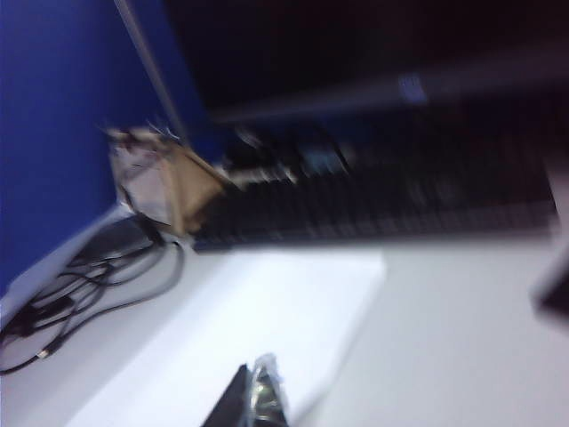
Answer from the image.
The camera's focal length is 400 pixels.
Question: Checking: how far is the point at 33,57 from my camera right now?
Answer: Approximately 559 millimetres.

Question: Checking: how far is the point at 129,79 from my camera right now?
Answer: Approximately 683 millimetres.

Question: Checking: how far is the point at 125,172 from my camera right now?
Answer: Approximately 636 millimetres.

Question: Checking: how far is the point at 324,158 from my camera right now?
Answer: Approximately 635 millimetres.

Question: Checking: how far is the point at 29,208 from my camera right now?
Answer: Approximately 571 millimetres.

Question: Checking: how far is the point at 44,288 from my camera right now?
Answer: Approximately 581 millimetres.

